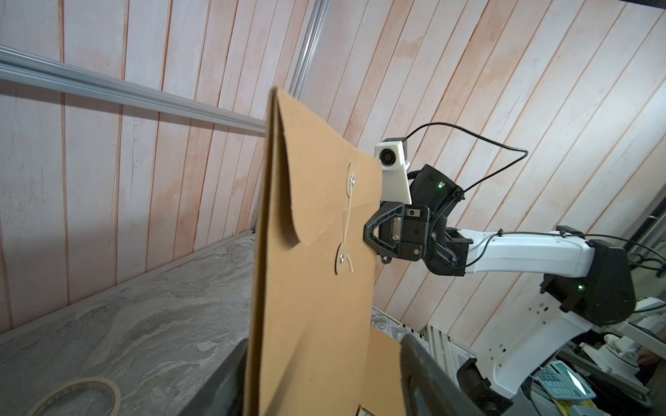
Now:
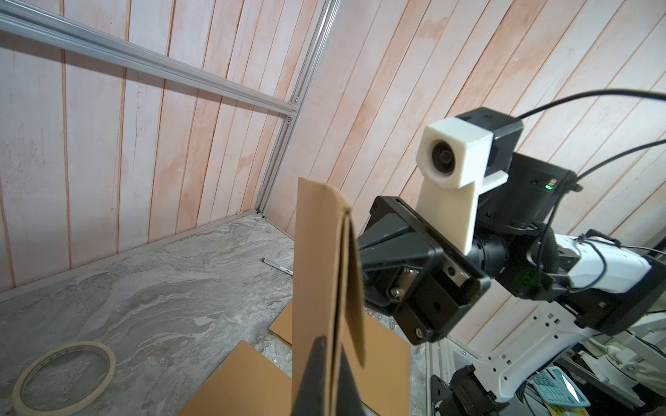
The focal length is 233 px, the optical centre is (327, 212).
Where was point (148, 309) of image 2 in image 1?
[150, 339]
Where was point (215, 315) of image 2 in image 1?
[219, 339]
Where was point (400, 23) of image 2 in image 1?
[378, 45]
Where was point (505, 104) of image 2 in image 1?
[481, 112]
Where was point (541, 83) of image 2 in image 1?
[512, 91]
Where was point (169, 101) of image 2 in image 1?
[164, 132]
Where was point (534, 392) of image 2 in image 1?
[540, 389]
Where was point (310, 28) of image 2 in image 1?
[294, 54]
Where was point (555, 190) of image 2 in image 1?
moved
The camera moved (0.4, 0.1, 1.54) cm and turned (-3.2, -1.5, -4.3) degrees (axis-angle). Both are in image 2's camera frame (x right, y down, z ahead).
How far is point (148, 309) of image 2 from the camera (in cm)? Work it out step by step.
In image 1: (150, 339)
Lens distortion: small, but non-square pixels can throw off triangulation
Depth ≈ 42.7 cm
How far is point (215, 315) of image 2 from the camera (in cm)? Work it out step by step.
In image 1: (219, 339)
Lens distortion: small, but non-square pixels can throw off triangulation
Depth ≈ 47.6 cm
